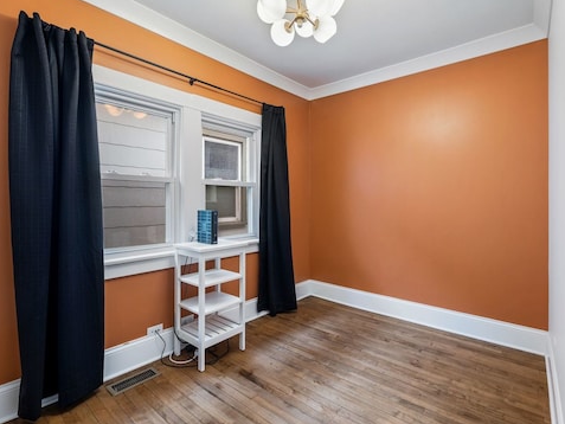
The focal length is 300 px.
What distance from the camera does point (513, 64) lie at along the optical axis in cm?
240

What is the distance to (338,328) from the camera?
292 centimetres

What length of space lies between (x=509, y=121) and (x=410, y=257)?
1.52m

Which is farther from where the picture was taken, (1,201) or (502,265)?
(502,265)

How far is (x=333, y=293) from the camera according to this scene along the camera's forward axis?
3679 mm

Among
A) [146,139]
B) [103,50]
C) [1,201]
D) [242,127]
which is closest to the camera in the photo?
[1,201]

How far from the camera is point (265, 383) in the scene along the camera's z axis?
209cm

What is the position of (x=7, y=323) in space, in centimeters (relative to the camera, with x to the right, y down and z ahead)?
(-156, 63, 178)

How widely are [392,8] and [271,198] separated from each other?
6.55ft

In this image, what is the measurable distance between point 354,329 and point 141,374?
6.04ft

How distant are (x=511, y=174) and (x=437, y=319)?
4.89 feet

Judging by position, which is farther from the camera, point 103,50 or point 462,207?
point 462,207

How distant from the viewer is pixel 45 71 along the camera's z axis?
172 cm

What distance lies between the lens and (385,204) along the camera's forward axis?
127 inches

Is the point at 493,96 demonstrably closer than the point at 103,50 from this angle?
No

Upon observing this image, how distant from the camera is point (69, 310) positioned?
184 centimetres

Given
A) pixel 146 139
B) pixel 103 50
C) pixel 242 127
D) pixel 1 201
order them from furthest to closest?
pixel 242 127
pixel 146 139
pixel 103 50
pixel 1 201

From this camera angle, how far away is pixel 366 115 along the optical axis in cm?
334

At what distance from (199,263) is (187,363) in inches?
30.8

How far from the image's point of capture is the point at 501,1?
6.64ft

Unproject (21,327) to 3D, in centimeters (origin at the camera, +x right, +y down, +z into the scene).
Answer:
(-141, 63, 170)

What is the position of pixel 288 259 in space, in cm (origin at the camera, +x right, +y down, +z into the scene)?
(8, 54, 338)

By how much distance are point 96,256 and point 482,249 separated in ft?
10.1
